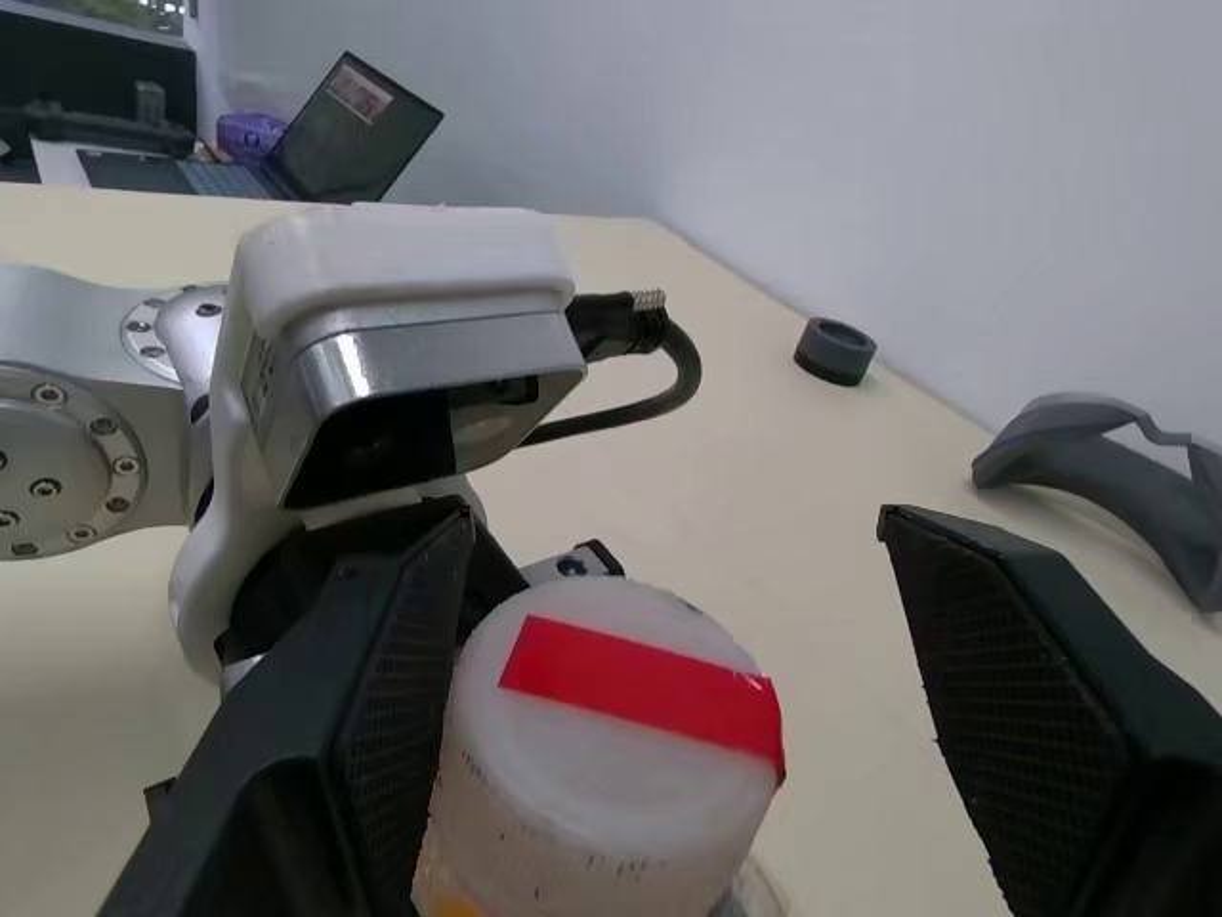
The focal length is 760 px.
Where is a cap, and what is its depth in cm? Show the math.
Pixel: (611, 734)
Endpoints: (443, 746), (779, 746)
Apparent span = 779 - 443 = 336 px
Actual span ≈ 4.4 cm
Depth = focal length × actual span / apparent span = 760 × 4.4 / 336 = 10.0 cm
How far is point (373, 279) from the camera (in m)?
0.103
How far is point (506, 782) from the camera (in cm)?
8.7
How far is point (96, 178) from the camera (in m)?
0.919
